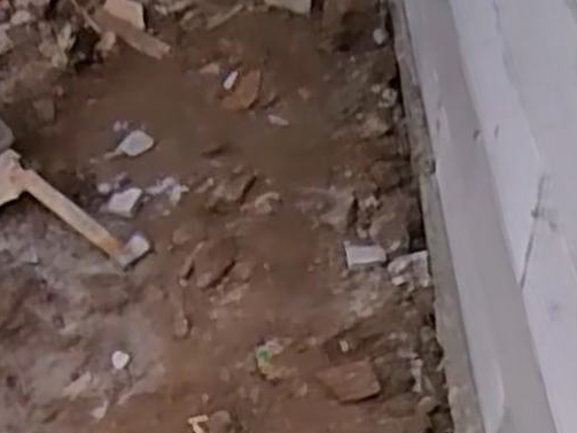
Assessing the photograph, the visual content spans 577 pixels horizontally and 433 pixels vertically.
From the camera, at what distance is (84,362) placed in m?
1.667

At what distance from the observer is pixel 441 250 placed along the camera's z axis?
1610 millimetres

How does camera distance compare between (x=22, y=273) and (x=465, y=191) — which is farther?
(x=22, y=273)

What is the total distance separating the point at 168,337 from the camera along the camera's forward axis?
1.670 meters

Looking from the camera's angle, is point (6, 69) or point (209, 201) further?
point (6, 69)

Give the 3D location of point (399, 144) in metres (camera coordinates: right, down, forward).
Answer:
(0.233, -0.151, 1.910)

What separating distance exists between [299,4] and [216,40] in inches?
11.27

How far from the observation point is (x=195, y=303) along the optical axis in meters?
1.724

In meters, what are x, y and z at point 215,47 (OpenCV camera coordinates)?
(-0.171, -0.395, 2.162)

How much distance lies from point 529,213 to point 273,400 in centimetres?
73.9

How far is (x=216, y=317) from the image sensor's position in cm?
170.0

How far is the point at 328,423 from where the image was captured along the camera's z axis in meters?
1.508

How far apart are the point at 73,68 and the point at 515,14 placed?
139.0 cm

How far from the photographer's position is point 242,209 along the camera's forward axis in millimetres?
1860

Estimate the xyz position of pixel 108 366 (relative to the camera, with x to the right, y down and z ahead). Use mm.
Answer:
(-323, 270, 1660)

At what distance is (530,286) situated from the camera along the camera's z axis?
982 mm

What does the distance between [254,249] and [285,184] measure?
17.0 centimetres

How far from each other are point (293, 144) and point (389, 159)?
0.223 meters

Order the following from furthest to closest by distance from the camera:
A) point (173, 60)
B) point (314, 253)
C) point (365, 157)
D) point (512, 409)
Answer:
point (173, 60) > point (365, 157) > point (314, 253) > point (512, 409)

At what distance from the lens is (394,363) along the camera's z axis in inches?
62.56

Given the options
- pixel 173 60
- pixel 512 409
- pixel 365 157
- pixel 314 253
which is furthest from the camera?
pixel 173 60

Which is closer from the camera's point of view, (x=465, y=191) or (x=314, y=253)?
(x=465, y=191)

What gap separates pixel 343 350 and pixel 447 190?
341 millimetres
